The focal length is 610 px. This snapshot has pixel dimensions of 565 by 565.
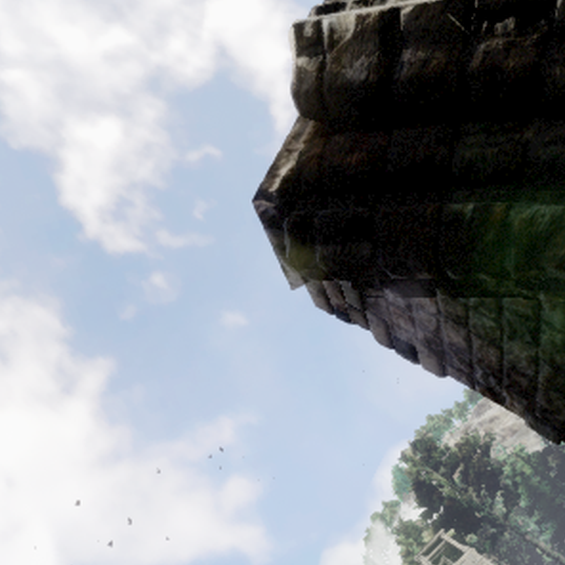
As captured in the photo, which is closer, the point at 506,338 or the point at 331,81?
the point at 331,81

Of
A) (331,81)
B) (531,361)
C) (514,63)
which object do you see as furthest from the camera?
(531,361)

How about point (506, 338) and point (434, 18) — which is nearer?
point (434, 18)

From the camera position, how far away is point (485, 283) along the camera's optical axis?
1948 millimetres

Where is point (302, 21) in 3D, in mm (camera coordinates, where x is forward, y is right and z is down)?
(1560, 59, -626)

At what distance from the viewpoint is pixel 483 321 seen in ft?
20.5

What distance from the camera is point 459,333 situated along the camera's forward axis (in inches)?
267

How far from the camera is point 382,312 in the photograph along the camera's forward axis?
25.9 ft

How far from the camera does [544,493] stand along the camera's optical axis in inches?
1888

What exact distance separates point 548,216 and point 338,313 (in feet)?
24.5

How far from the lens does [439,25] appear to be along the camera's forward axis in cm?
146

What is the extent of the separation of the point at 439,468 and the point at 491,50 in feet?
162

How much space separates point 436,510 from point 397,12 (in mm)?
49611

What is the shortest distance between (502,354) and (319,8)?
549 centimetres

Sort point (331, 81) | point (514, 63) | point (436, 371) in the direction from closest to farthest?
point (514, 63), point (331, 81), point (436, 371)

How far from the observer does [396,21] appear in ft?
4.90

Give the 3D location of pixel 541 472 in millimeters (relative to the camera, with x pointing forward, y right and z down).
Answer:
(47868, 21564, 15774)

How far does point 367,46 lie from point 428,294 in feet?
3.07

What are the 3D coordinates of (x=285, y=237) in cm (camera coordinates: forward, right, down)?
(174, 2, -12)

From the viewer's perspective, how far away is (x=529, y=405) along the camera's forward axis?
263 inches

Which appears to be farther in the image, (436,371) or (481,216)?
(436,371)

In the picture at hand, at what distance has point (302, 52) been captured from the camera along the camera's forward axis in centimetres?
160

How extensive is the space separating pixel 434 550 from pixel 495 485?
7.32m
